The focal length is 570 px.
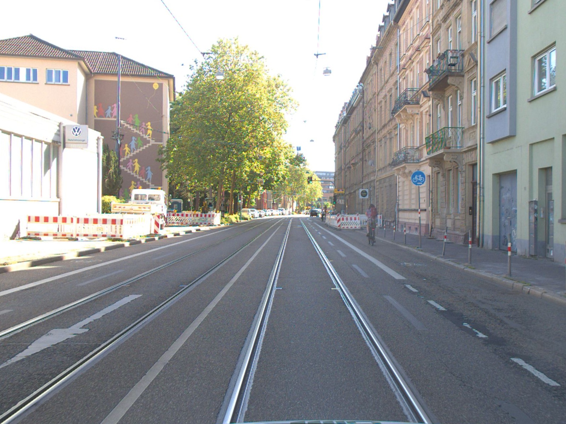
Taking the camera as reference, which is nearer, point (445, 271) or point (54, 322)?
point (54, 322)

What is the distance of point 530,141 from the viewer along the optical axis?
1830cm

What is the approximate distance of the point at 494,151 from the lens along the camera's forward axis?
71.1ft

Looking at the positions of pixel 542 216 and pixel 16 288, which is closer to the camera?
pixel 16 288

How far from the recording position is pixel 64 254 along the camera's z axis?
1774 cm

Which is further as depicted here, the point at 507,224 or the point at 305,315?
the point at 507,224

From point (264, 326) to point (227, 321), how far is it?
518mm

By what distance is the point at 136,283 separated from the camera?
12.0 metres

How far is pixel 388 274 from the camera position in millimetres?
14110

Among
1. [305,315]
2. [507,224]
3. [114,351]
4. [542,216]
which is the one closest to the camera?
[114,351]

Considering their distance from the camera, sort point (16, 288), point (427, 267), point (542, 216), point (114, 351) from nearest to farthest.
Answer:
point (114, 351) → point (16, 288) → point (427, 267) → point (542, 216)

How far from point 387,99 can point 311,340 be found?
4243cm

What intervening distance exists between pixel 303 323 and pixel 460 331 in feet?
6.88

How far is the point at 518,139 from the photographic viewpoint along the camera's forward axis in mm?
19345

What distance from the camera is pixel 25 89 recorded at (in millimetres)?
50522

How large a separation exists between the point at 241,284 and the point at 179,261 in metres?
5.61

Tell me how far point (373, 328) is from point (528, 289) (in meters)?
5.49

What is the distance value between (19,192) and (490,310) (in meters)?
22.9

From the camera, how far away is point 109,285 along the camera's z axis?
1168cm

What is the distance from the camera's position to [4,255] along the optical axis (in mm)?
17423

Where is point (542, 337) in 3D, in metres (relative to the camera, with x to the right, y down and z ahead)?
(3.32, 1.53, 7.18)

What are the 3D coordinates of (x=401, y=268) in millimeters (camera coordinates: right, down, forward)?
(3256, 1487, 15630)

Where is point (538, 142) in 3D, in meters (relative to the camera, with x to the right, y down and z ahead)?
(8.16, -2.12, 17.95)
